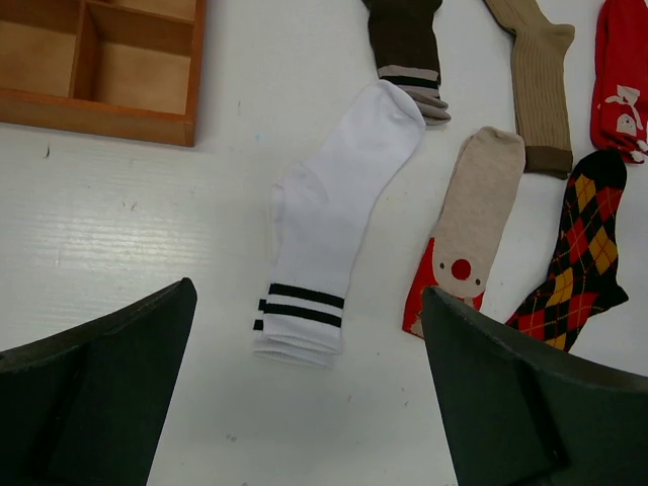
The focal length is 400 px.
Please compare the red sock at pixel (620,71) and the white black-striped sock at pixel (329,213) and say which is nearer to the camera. the white black-striped sock
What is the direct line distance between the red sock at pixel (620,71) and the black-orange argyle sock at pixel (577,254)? 27.1 cm
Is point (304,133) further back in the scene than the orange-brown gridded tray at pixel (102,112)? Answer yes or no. yes
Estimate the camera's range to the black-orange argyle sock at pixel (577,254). 46.0 cm
